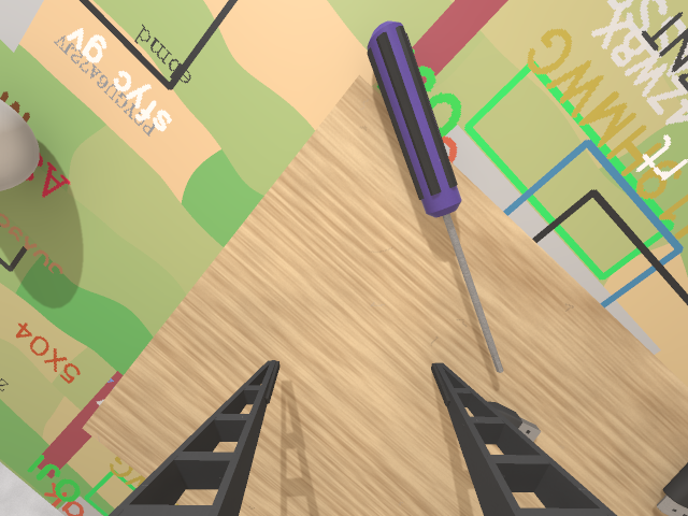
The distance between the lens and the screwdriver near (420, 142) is 10.4 cm.
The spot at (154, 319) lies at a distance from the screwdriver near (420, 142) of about 16.9 cm.
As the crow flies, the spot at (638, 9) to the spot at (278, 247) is 18.3 cm.
